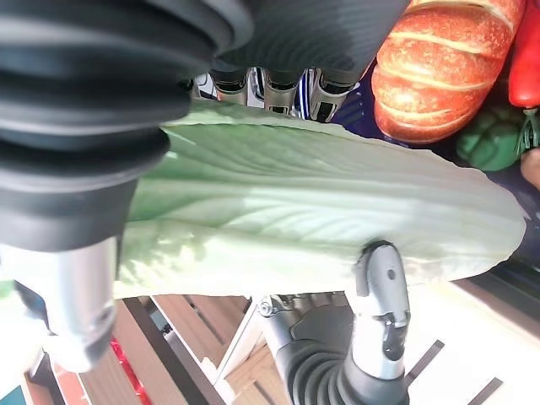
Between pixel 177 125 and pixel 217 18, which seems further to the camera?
pixel 177 125

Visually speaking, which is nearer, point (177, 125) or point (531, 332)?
point (177, 125)

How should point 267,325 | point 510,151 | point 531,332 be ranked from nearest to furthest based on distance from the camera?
point 267,325 < point 531,332 < point 510,151

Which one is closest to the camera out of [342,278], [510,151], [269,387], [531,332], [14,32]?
[14,32]

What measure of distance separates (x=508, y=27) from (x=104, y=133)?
1.297 feet

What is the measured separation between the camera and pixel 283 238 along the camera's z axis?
108mm

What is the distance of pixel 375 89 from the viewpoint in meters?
0.35

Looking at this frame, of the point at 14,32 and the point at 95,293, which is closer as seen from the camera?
the point at 14,32

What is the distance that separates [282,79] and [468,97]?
0.951 feet

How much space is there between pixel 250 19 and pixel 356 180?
0.08 metres

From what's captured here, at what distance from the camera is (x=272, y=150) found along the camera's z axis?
0.360ft

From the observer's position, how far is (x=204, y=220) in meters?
0.10

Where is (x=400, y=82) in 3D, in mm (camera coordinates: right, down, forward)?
(171, -157, 319)

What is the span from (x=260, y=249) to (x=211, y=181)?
32mm

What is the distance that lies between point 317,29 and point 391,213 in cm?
8.1

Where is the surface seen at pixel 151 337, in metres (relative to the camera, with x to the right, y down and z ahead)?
(-0.219, 0.254, 0.559)

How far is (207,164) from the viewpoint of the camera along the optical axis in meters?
0.10

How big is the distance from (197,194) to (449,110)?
0.34 metres

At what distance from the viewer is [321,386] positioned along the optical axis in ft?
0.47

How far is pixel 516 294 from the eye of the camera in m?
0.28

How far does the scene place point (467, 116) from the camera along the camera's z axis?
316 mm

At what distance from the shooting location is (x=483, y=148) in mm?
338

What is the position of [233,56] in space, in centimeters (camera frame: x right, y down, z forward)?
(-0.7, -4.8, 8.1)
